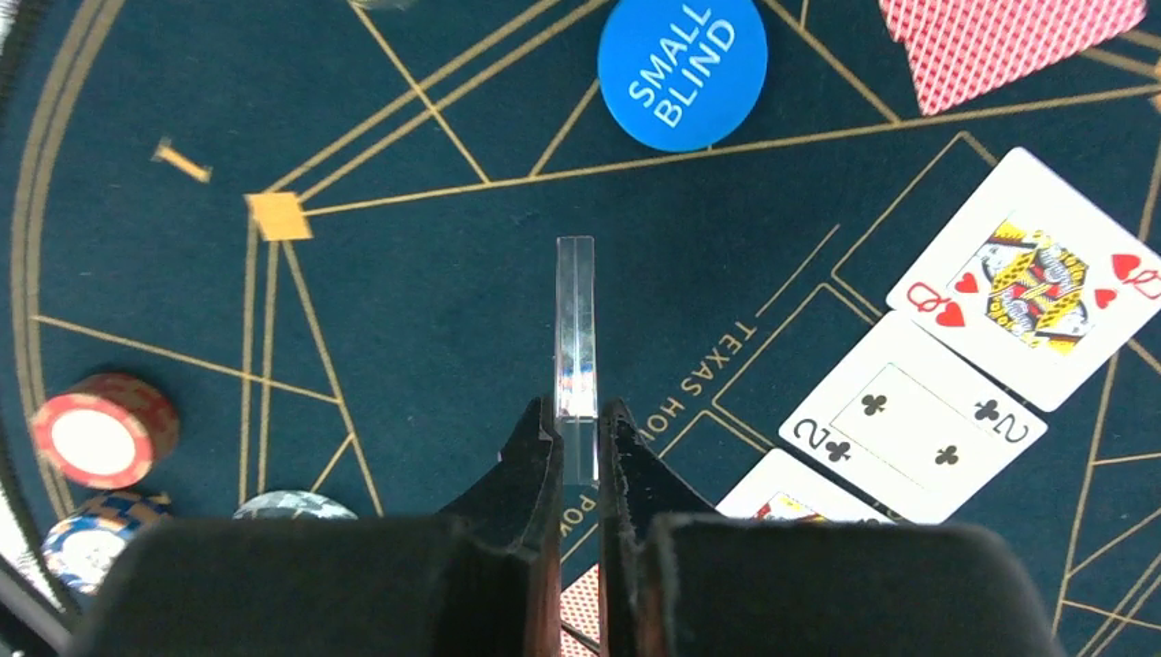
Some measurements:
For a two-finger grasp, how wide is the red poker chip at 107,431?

Close to 0.044 m.

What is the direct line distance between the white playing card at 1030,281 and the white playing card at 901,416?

Best guess: 0.065 m.

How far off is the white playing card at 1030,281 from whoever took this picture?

0.207 m or so.

